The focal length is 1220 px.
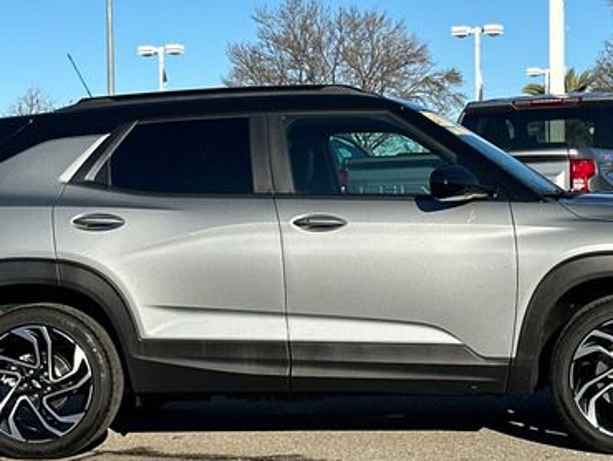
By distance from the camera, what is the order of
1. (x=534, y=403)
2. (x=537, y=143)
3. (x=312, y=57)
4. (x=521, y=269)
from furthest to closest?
(x=312, y=57) → (x=537, y=143) → (x=534, y=403) → (x=521, y=269)

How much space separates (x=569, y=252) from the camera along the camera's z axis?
18.9ft

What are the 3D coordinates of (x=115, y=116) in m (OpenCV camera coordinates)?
(-0.99, -0.59, 6.40)

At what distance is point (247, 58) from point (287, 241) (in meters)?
30.7

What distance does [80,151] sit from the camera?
250 inches

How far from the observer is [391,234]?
588 centimetres

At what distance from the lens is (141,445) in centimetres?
660

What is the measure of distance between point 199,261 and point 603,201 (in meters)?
2.02

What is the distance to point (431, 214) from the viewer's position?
19.3 ft

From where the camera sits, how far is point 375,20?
3674cm

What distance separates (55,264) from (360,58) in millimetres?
30240

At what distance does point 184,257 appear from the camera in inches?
237

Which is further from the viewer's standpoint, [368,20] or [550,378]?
[368,20]

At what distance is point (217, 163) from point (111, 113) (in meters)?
0.65

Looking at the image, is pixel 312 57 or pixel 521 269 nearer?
pixel 521 269

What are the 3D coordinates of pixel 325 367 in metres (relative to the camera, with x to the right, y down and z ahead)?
(0.09, 0.67, 5.94)

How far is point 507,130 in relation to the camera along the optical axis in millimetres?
10493

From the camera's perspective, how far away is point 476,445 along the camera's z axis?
6.25 m

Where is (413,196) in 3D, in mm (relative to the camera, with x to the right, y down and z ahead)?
(525, -167, 5984)

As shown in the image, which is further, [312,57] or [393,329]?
[312,57]

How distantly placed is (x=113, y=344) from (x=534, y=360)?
2.11 m

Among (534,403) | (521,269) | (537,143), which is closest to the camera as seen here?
(521,269)

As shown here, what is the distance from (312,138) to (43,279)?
1520 millimetres
